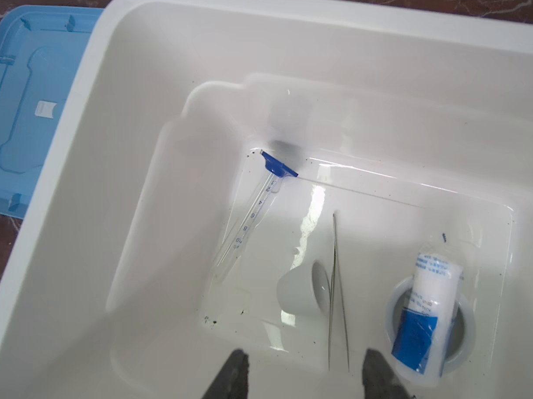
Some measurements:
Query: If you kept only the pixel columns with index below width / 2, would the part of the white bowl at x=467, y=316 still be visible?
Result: no
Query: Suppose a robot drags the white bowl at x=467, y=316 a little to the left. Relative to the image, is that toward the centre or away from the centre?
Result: toward the centre
